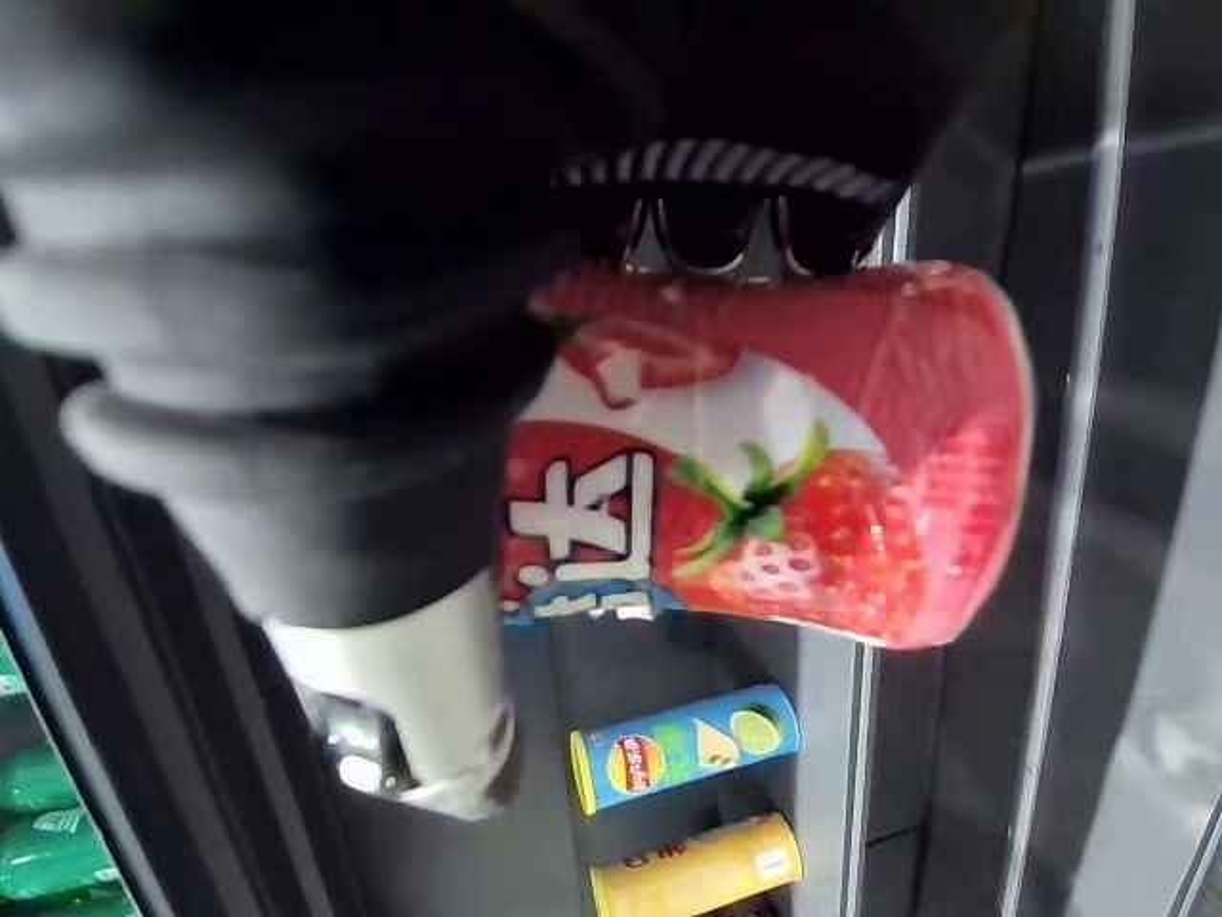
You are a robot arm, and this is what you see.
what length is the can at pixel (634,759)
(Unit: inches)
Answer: about 7.8 inches
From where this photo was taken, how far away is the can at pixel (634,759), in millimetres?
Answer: about 496 millimetres
